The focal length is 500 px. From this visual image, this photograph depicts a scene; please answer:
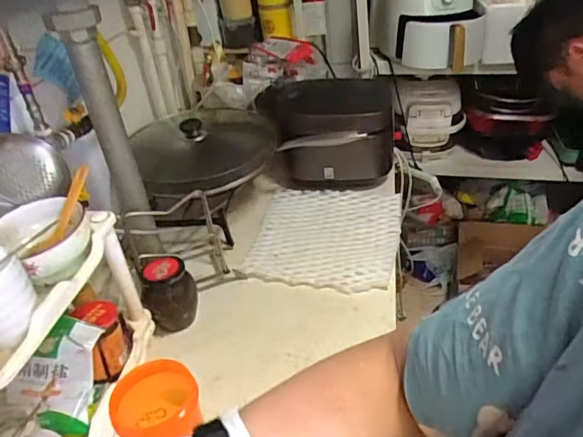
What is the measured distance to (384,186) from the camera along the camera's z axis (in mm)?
1148

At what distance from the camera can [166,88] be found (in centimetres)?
128.5

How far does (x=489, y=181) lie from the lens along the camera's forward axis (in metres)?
1.844

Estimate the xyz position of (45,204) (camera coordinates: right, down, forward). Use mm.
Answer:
(-331, -19, 698)

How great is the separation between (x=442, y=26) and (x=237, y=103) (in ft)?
2.143

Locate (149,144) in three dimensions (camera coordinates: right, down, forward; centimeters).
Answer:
(-30.5, -16.1, 109.7)

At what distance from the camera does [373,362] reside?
1.198 ft

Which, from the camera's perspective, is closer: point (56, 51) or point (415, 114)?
point (56, 51)

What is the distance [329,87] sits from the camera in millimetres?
1372

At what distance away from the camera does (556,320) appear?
24.5cm

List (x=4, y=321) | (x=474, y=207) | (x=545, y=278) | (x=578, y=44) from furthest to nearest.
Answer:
(x=474, y=207) → (x=578, y=44) → (x=4, y=321) → (x=545, y=278)

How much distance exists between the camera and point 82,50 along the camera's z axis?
790 millimetres

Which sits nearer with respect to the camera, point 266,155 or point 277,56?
point 266,155

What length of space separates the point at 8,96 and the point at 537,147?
5.435ft

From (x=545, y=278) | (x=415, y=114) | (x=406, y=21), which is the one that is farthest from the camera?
(x=415, y=114)

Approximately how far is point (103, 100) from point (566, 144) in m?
1.602

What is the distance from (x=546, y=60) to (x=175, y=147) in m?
0.839

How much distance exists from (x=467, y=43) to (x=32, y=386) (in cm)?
135.8

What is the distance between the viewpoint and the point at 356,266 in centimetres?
92.6

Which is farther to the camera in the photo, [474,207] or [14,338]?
[474,207]

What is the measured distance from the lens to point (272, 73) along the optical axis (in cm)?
126.6

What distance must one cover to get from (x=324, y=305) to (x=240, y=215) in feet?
1.140

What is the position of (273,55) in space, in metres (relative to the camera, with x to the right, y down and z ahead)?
(-0.045, -0.417, 1.266)
